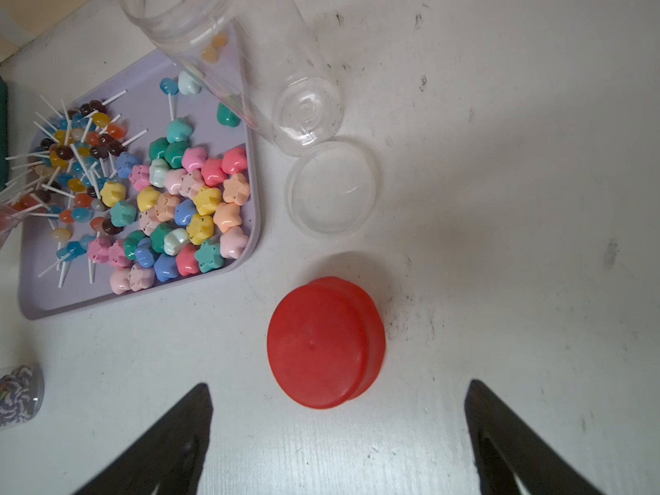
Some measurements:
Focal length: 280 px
Operator: For this photo, is the tray among pastel star-shaped candies or the red lid closer to the camera?
Robot: The red lid.
Operator: Verify: width of the red lid > 4 cm? Answer yes or no.
Robot: Yes.
